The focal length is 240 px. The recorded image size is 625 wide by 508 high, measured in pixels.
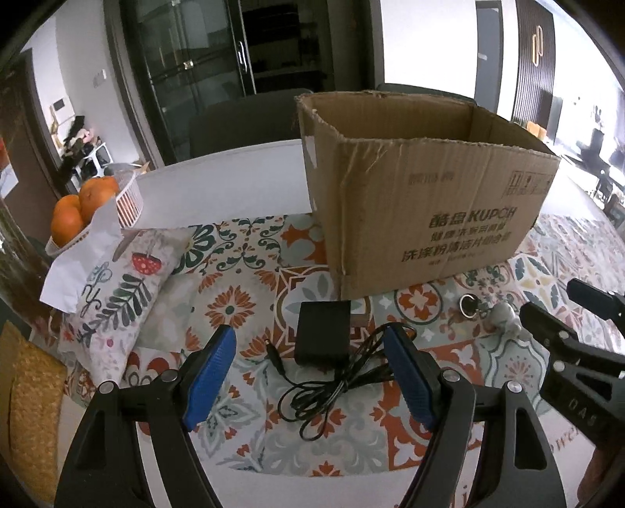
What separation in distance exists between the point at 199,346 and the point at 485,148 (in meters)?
0.282

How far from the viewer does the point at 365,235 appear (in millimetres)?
155

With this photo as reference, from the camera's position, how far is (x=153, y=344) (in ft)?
0.683

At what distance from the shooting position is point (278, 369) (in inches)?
7.21

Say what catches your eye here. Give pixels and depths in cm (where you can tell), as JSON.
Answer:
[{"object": "figurine", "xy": [506, 317], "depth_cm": 16.1}, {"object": "open cardboard box", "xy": [429, 203], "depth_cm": 13.9}, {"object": "black power adapter", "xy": [322, 332], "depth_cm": 17.7}, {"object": "printed cushion", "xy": [121, 289], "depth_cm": 19.5}, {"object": "ring", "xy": [468, 304]}, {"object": "coiled cable", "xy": [332, 384]}]

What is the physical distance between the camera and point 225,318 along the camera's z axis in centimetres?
22.4

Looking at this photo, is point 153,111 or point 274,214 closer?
point 274,214

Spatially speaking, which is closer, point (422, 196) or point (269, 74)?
point (422, 196)

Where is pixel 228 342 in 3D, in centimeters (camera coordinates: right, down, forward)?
(-3.8, 3.6, 10.5)

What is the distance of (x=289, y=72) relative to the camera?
223.9 centimetres

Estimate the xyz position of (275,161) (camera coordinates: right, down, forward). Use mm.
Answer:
(-67, -204, 439)

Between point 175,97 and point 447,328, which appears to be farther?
point 175,97

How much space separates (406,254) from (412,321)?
0.067 meters

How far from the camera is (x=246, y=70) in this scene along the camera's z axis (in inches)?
39.13

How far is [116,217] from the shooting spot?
20.9 centimetres

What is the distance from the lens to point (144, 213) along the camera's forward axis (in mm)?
386

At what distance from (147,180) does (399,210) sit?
63.4 cm

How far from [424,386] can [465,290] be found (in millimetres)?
191
